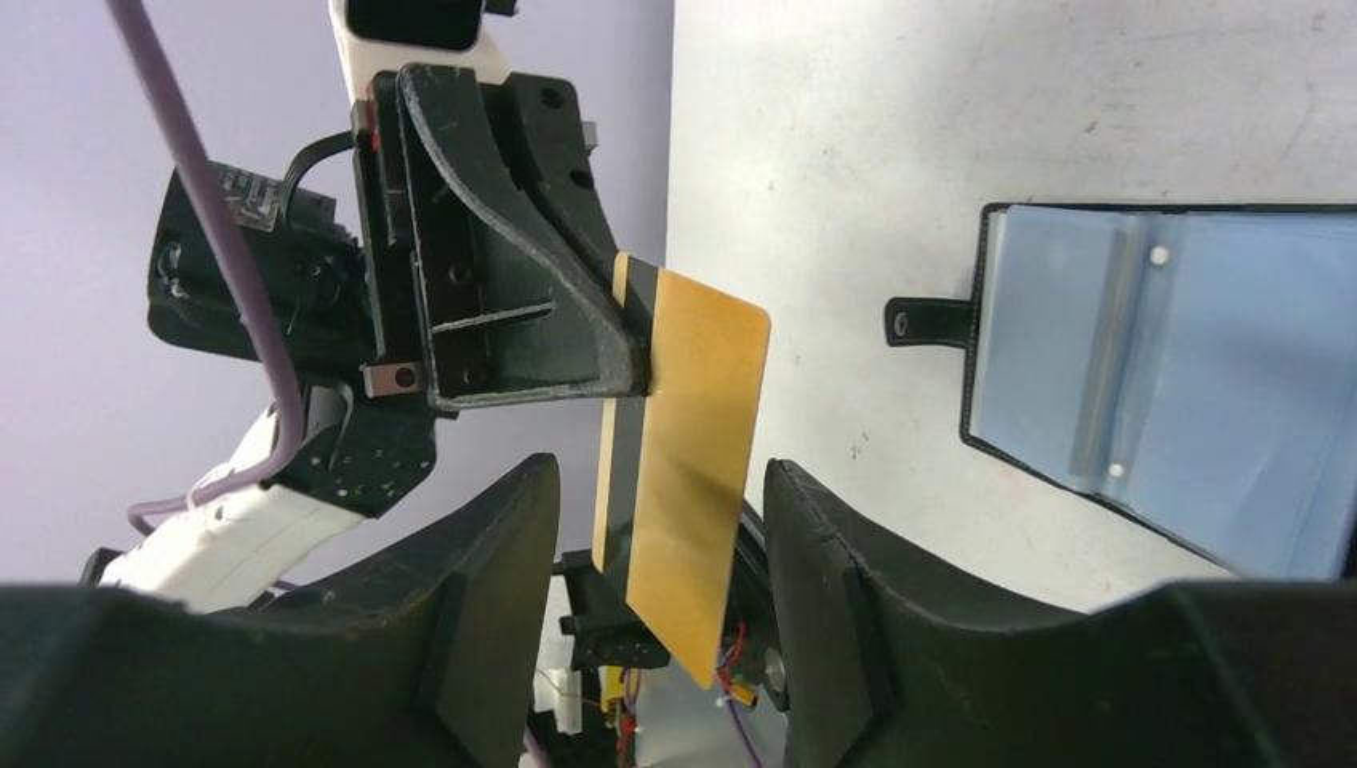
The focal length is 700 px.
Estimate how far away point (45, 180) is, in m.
0.572
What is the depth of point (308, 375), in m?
0.283
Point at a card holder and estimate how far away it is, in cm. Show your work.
Pixel: (1151, 328)
Edges: (1120, 513), (1122, 209)
Span in the image = √((1122 − 1120)² + (513 − 209)²) = 304 px
Physical span ≈ 10.2 cm
Depth = focal length × physical span / span in the image = 700 × 10.2 / 304 = 23.5 cm
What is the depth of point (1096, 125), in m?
0.238
